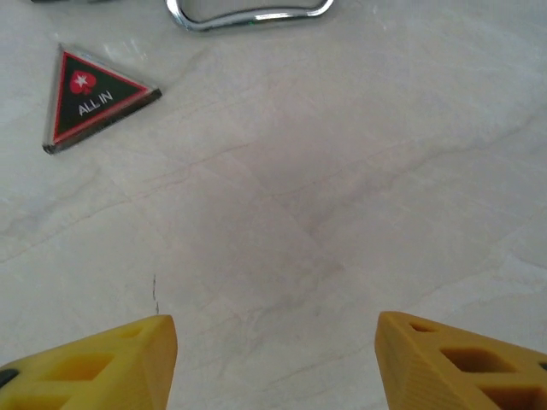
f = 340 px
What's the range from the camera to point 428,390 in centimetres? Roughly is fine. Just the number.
6
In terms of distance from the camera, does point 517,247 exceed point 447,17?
nope
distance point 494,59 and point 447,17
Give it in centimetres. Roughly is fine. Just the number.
4
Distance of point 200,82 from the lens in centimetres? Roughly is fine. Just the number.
20
